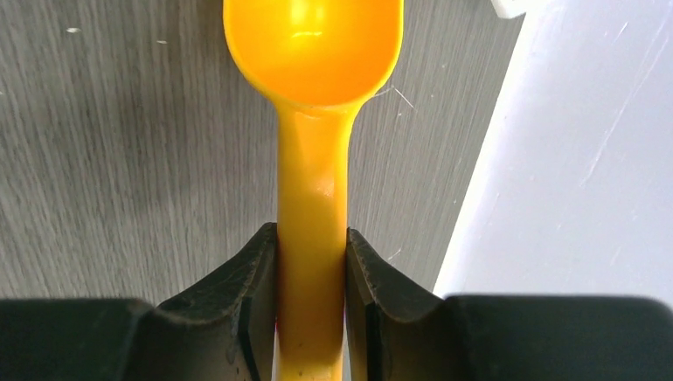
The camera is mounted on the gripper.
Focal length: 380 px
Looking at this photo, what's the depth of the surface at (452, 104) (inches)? Approximately 11.7 inches
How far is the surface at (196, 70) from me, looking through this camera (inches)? Approximately 5.7 inches
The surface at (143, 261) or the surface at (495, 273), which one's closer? The surface at (143, 261)
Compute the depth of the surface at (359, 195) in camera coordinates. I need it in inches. Approximately 10.3 inches
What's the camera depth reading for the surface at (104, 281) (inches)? Approximately 6.1 inches
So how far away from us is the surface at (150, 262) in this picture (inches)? Approximately 6.6 inches
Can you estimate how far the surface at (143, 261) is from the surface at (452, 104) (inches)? Approximately 9.5 inches
